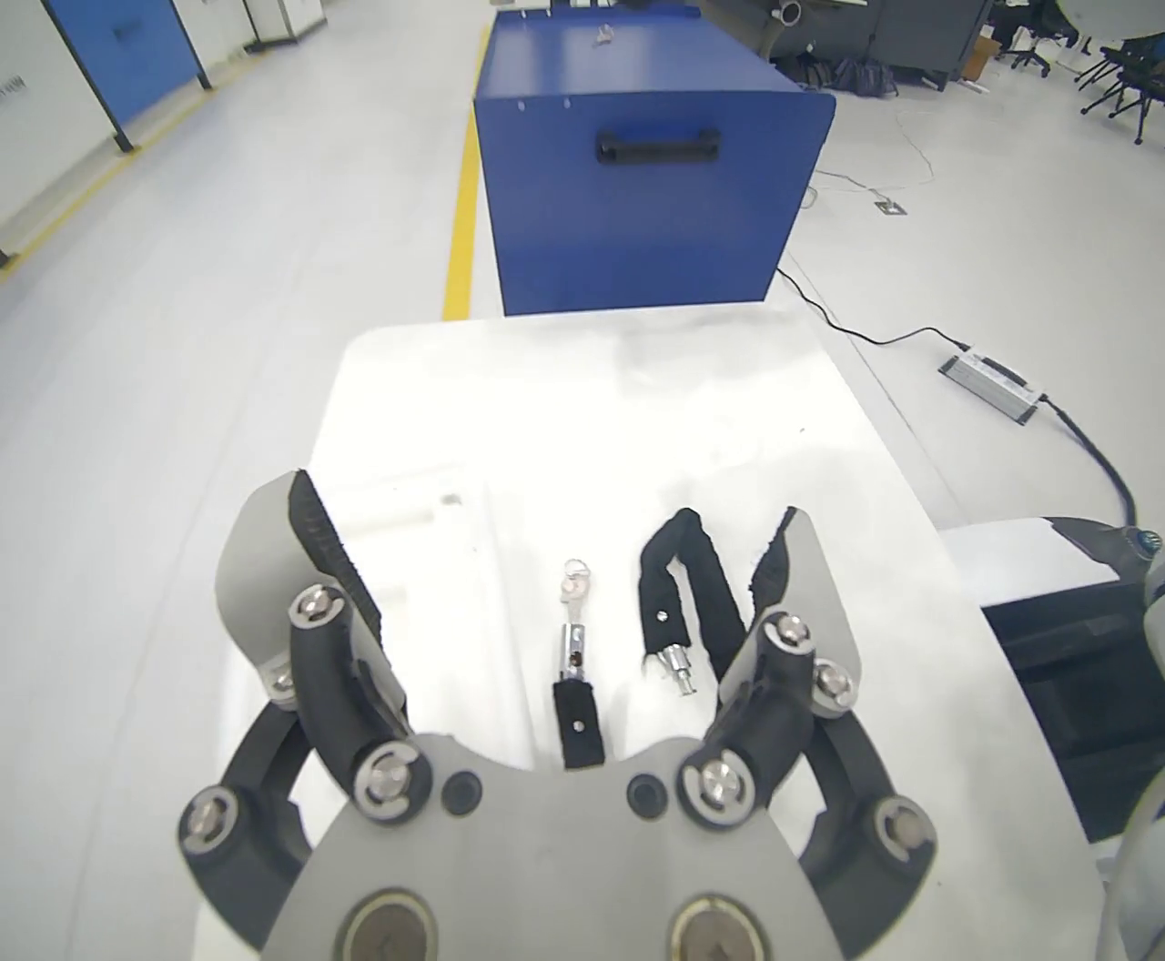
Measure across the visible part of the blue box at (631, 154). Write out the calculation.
Real span ≈ 40.3 cm
Endpoints: (483, 163), (822, 144)
Span in the image = √((822 − 483)² + (163 − 144)²) = 340 px
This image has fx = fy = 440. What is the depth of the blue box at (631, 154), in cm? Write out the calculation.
Distance = focal length × real span ÷ span in the image = 440 × 40.3 ÷ 340 = 52.2 cm
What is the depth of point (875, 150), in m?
2.522
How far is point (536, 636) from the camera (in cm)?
34.5
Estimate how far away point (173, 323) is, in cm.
162.5
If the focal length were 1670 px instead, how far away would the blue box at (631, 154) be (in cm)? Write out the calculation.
Distance = focal length × real span ÷ span in the image = 1670 × 40.3 ÷ 340 = 197.9 cm
